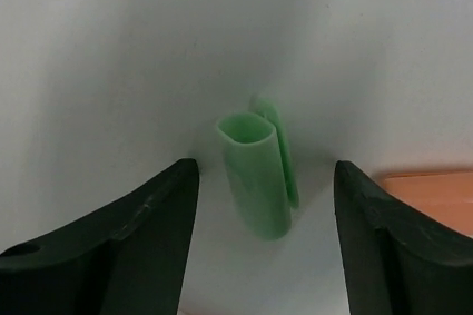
The orange cap sideways from the fingers: how far (m)? Answer in JSON. Use signs: + is left.
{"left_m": -0.065}

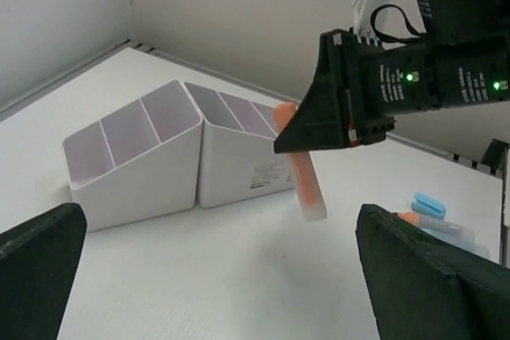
The marker at 306,181 sideways from the fingers: how far (m)? Answer in JSON. Use signs: + is left.
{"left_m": -0.072}

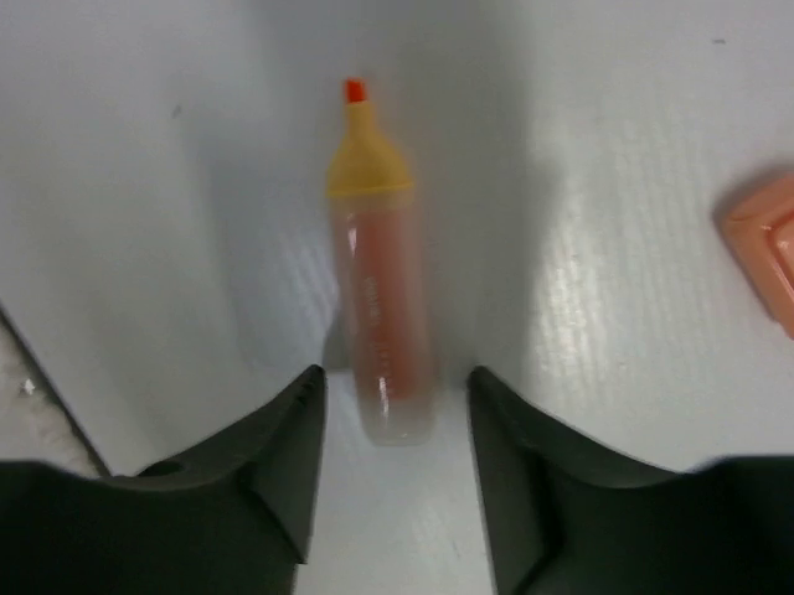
The stubby orange highlighter at 370,185 sideways from the fingers: how far (m)? Answer in JSON. Count left as positive.
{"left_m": 0.006}

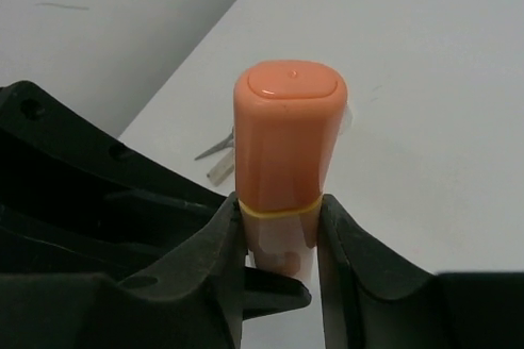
The stubby orange highlighter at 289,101 sideways from the fingers: how far (m)? Answer in JSON. Count left as positive.
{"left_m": -0.002}

